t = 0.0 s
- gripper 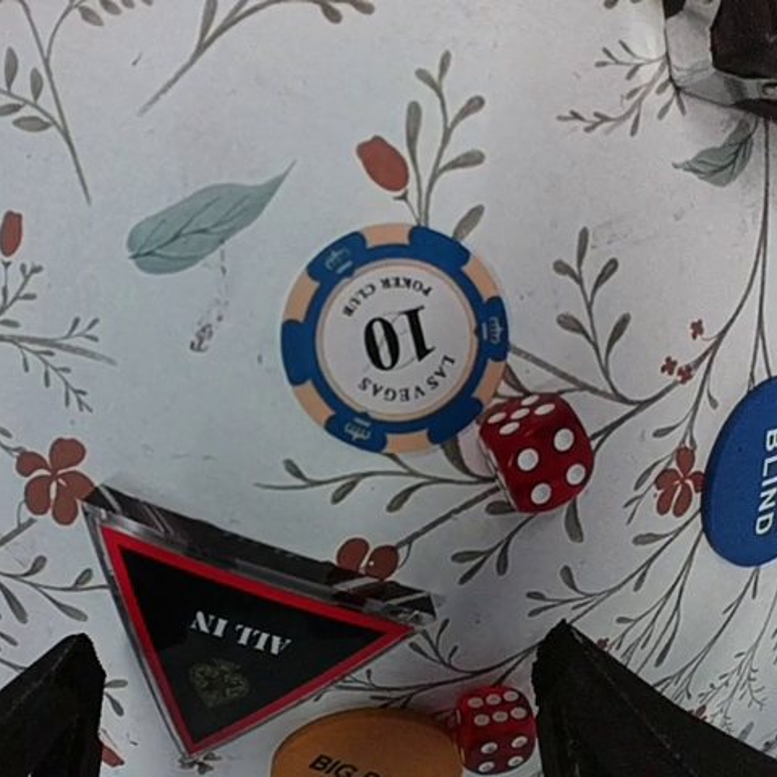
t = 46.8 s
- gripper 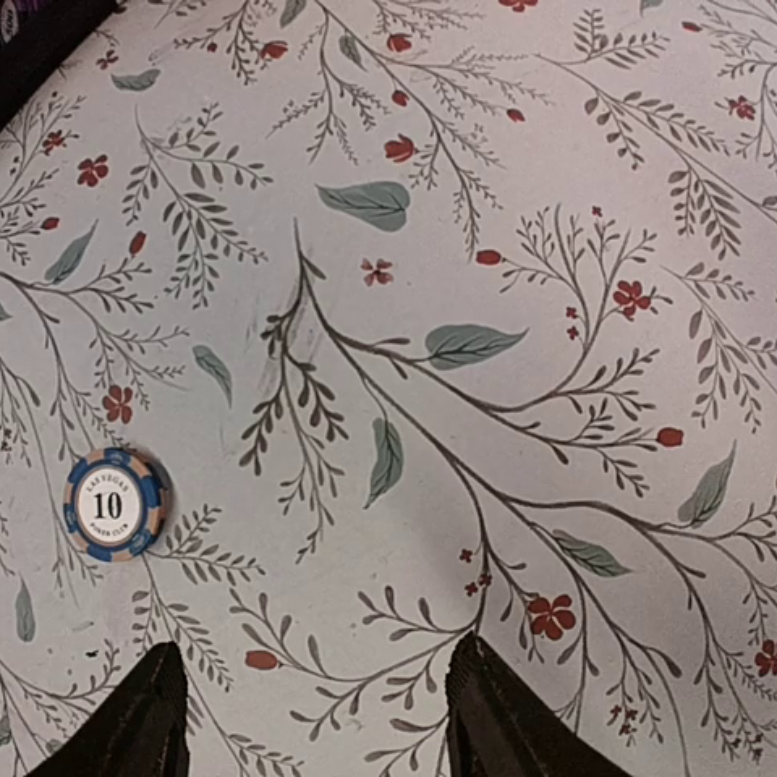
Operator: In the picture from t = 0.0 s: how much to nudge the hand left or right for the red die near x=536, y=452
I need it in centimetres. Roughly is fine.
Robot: right 3
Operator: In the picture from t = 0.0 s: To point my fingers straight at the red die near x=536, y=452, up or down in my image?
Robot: up
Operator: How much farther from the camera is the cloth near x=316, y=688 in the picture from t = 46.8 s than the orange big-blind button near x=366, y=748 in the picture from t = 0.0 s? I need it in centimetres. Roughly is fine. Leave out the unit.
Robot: 5
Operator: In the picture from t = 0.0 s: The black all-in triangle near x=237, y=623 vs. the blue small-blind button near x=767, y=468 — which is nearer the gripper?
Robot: black all-in triangle
